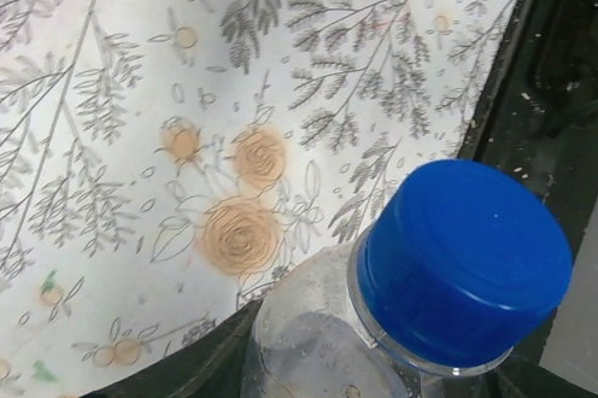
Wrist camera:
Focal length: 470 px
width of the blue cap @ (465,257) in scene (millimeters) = 27
